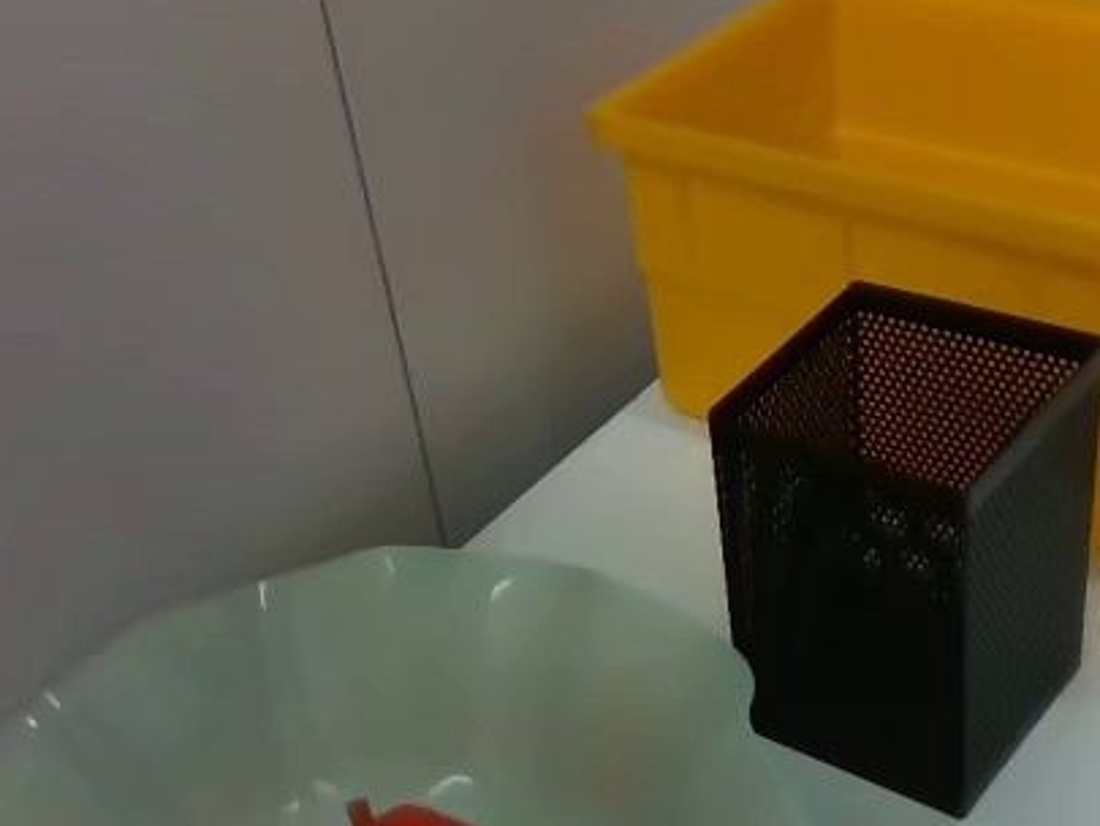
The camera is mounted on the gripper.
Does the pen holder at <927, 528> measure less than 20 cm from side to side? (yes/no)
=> Yes
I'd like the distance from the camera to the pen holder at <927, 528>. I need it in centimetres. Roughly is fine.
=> The pen holder at <927, 528> sits about 38 cm away.
